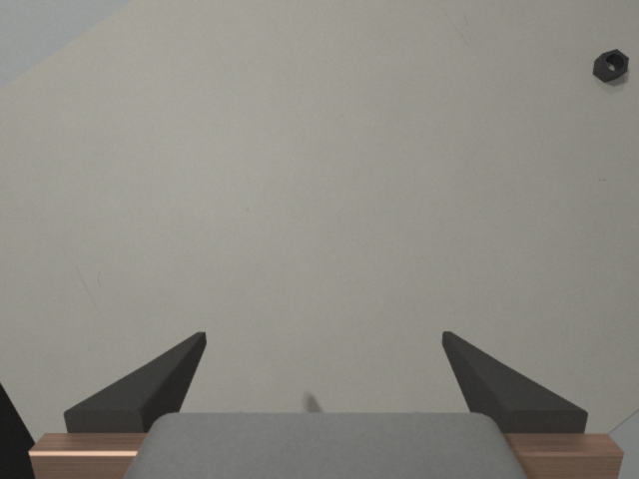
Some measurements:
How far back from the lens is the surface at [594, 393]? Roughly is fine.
Maybe 19 centimeters.
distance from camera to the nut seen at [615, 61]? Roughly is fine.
20 centimeters.
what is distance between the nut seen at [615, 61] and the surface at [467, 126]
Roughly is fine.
About 8 centimeters, straight-line.
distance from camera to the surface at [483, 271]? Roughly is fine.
It's about 19 centimeters away.
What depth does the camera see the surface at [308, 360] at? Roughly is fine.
Looks like 19 centimeters.
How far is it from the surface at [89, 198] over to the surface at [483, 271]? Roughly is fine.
approx 20 centimeters
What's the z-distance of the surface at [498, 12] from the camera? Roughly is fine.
The surface at [498, 12] sits about 21 centimeters away.
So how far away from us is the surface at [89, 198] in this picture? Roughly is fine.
Somewhere near 21 centimeters.
